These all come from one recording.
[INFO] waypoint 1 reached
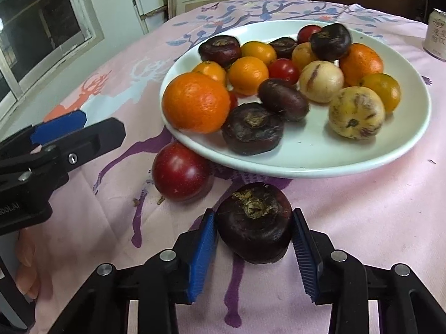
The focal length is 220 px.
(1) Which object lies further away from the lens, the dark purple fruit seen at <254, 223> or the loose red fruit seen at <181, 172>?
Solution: loose red fruit
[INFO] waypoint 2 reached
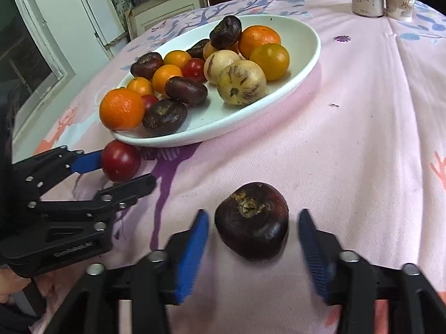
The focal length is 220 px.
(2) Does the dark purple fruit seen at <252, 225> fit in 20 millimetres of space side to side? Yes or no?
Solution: No
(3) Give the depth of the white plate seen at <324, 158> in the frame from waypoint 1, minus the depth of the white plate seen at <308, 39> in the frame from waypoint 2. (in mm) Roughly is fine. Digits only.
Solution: -58
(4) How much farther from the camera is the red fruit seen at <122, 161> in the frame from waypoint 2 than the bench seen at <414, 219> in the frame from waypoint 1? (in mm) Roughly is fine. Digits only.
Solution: 48
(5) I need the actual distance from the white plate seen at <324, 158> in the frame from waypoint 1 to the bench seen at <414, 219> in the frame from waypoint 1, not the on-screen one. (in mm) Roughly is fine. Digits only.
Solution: 78
